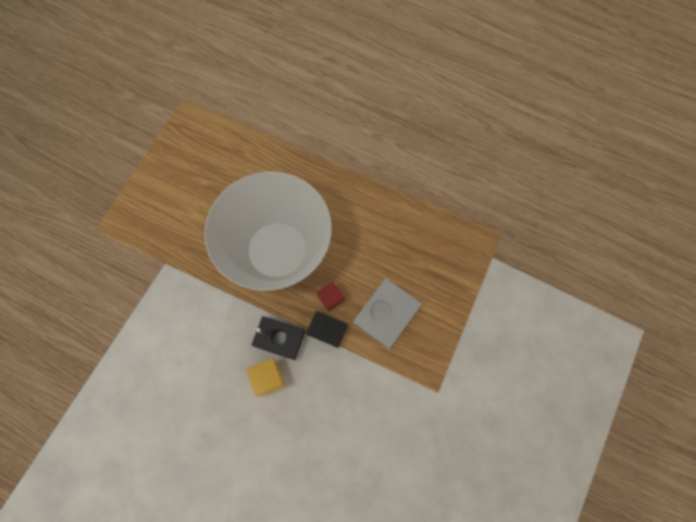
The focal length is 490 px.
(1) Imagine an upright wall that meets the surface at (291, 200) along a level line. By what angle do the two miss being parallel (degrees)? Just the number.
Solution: 25
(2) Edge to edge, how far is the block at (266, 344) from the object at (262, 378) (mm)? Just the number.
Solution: 10
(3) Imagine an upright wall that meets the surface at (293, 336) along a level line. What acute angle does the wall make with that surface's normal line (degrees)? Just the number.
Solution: 0
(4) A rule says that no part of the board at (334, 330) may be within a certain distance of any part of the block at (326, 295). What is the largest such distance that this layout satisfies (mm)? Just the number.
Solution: 9
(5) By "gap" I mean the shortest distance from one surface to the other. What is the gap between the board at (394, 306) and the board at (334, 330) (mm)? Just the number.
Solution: 10
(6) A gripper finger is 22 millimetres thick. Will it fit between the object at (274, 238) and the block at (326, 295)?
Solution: yes
